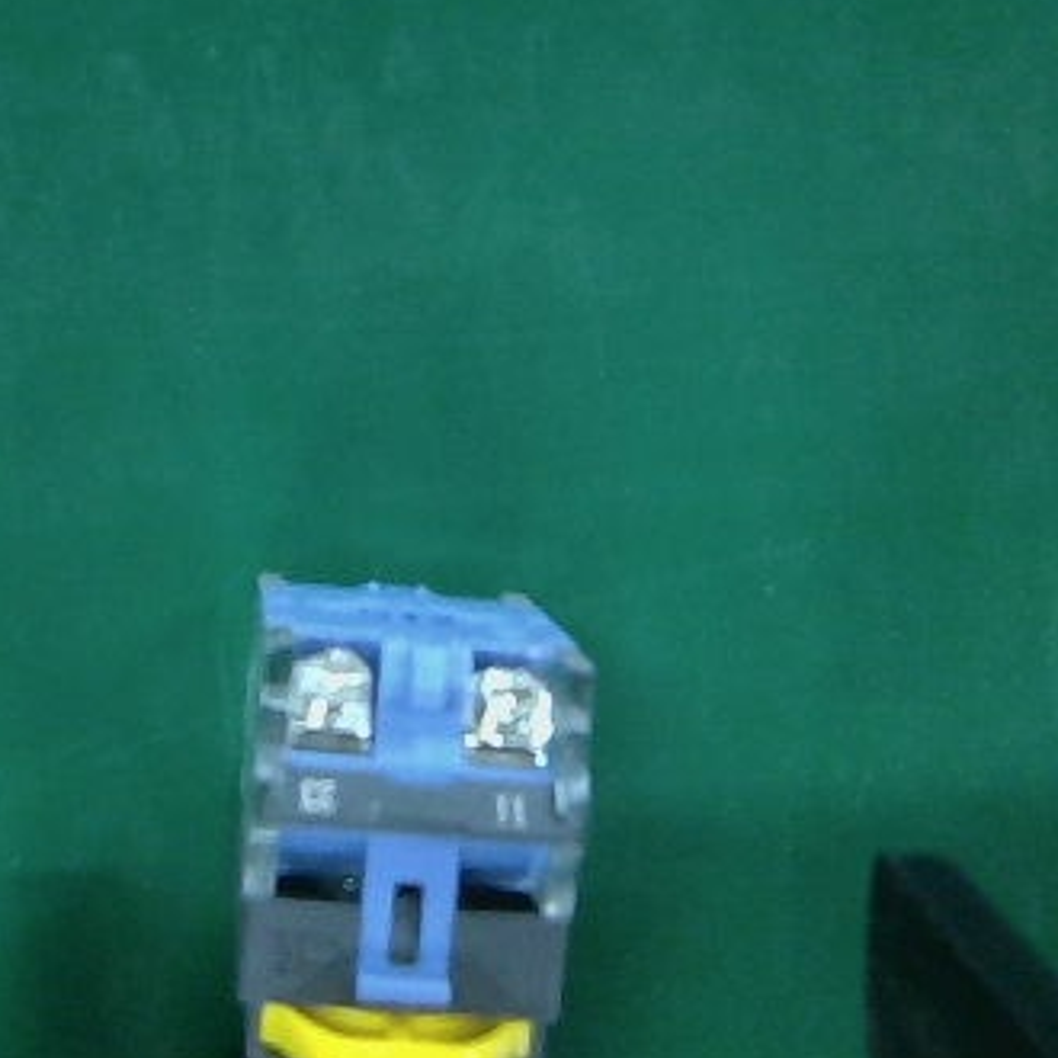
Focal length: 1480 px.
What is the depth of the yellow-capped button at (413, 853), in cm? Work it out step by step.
Real span ≈ 3.2 cm
Edges: (240, 844), (583, 863)
Span in pixels = √((583 - 240)² + (863 - 844)²) = 344 px
Distance from the camera = focal length × real span / span in pixels = 1480 × 3.2 / 344 = 13.8 cm
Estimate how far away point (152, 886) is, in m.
0.159
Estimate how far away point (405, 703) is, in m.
0.142
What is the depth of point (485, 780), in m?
0.139
